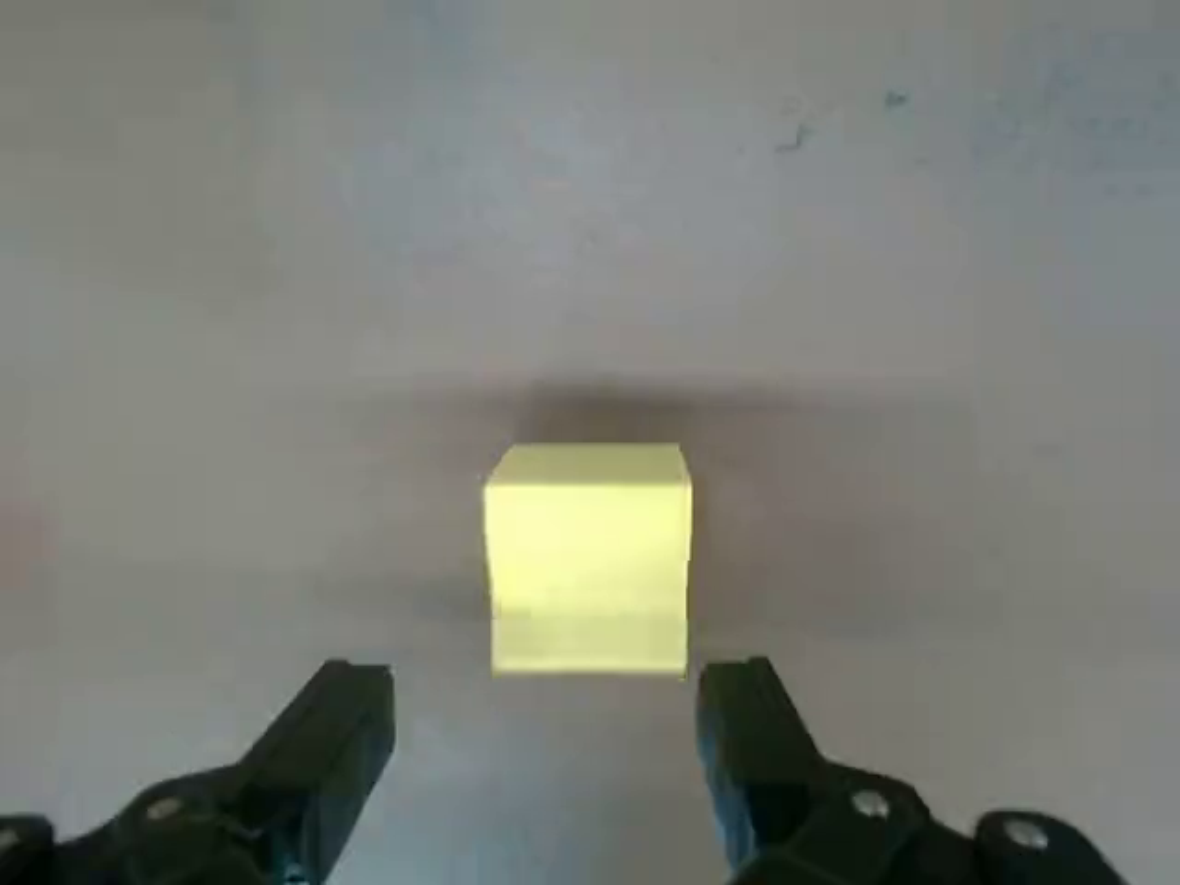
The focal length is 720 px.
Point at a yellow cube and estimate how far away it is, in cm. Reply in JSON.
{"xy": [587, 574], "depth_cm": 21.1}
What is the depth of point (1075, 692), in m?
0.282
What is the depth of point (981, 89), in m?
0.238
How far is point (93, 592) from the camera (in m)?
0.282
